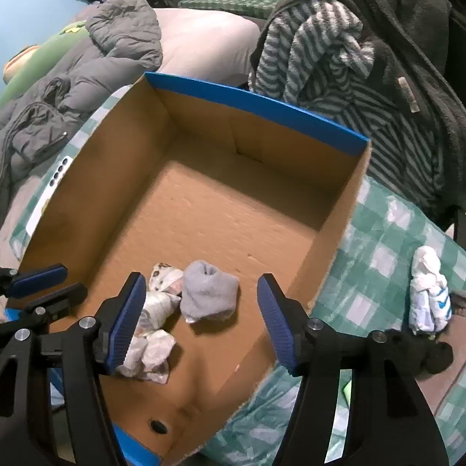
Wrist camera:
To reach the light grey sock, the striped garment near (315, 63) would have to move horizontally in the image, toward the left.
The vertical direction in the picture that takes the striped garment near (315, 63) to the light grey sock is down.
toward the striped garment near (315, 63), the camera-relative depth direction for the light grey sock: farther
